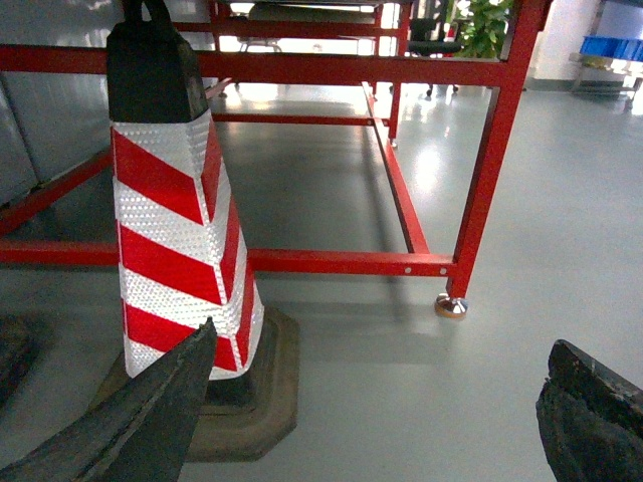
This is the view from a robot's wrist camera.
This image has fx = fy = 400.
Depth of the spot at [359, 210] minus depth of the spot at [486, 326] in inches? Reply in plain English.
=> Roughly 19.3in.
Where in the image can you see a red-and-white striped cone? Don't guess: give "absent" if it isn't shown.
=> [181, 241]
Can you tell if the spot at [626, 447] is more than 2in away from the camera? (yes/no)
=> yes
